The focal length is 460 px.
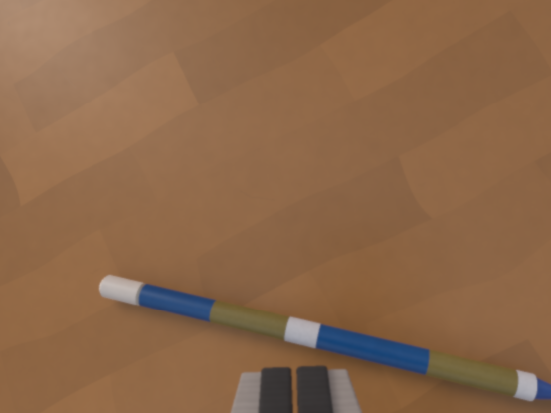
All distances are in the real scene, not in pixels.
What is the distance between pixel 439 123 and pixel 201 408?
0.373 feet

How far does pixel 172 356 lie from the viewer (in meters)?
0.144

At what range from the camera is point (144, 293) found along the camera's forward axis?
0.463 ft

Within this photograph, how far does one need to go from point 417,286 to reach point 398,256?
0.40 inches

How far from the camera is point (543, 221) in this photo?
0.424 feet

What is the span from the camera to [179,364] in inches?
5.64

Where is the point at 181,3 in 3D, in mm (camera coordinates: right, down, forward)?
(-32, -70, 161)

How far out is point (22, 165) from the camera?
163 mm

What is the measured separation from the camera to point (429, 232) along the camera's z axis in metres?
0.135

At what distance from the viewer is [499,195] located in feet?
0.435

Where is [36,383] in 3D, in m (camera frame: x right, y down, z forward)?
(-0.078, 0.058, 0.151)

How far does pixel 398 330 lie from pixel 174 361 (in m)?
0.070

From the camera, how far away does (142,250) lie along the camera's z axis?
0.495 ft

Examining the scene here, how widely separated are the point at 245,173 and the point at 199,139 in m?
0.020

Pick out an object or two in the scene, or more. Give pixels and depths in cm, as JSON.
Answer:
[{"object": "pen", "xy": [334, 339], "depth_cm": 12.9}]
